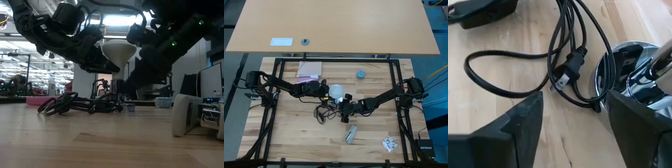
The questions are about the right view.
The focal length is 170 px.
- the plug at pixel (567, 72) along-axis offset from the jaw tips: 47 millimetres
